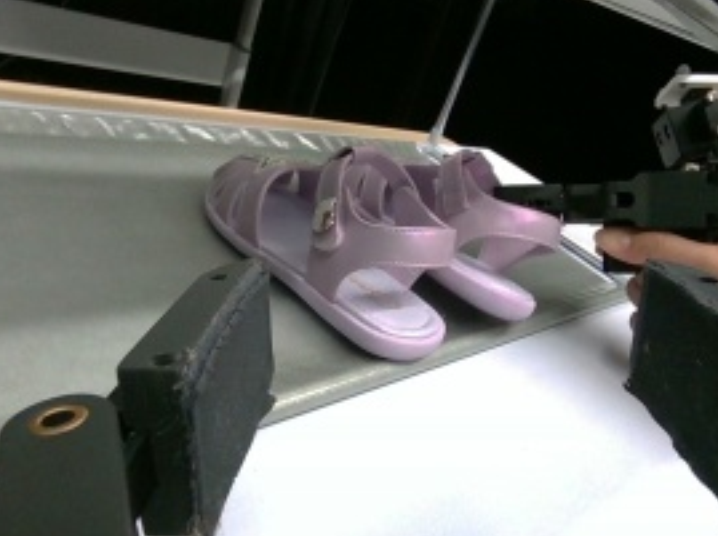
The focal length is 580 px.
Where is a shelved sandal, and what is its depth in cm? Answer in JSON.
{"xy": [350, 260], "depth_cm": 25.5}
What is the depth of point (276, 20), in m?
1.964
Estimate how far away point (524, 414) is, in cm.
28.1
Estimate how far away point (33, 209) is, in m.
0.273
